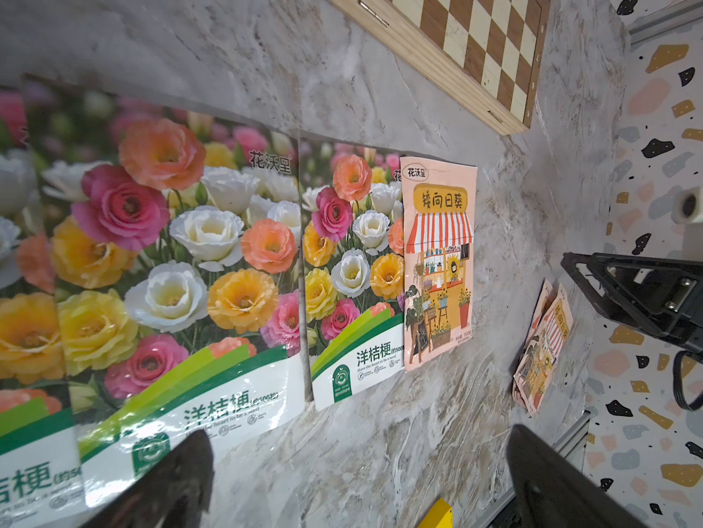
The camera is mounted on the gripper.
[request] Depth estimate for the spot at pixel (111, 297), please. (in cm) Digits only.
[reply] 13.9
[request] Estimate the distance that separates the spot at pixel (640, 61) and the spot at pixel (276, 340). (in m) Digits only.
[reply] 0.851
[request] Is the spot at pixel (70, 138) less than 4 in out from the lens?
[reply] no
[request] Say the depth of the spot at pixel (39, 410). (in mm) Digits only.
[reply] 128
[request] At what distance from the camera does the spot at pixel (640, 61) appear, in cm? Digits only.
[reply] 58.4
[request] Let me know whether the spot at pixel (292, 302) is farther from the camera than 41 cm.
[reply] no
